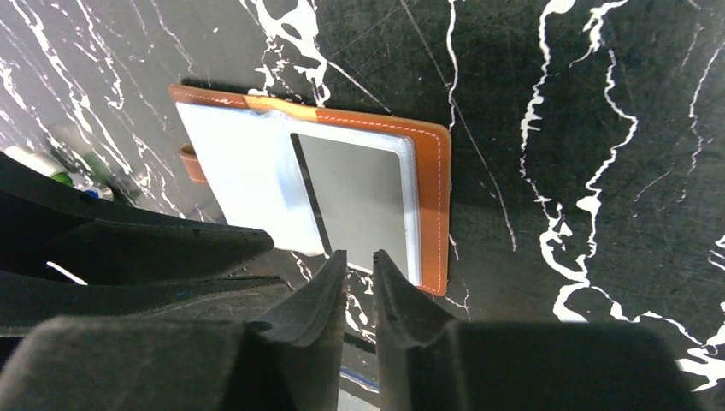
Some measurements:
Given the point at x=621, y=199 and the credit card near x=358, y=200, return the one farther from the camera. Reply in plain English.
Answer: Between the point at x=621, y=199 and the credit card near x=358, y=200, the greater distance from the camera belongs to the credit card near x=358, y=200.
Could you estimate how far the point at x=400, y=247 is from the camera? Reply in plain English.
Answer: Along the camera's viewing axis, the point at x=400, y=247 is 186 mm out.
Check if the point at x=55, y=285 is closer to camera than the point at x=306, y=330.
Answer: No.
Range to the point at x=702, y=276? Reply in plain English.
Answer: Seen from the camera, the point at x=702, y=276 lies at a depth of 125 mm.
